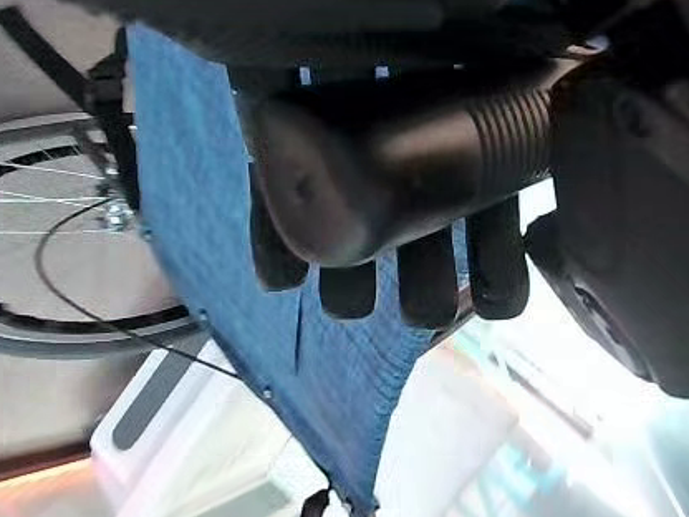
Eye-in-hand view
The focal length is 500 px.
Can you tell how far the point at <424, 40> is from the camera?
7.5 cm
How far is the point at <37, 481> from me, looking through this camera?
132.0 cm
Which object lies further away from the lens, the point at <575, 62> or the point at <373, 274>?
the point at <373, 274>
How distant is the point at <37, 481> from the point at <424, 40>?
155.7 cm
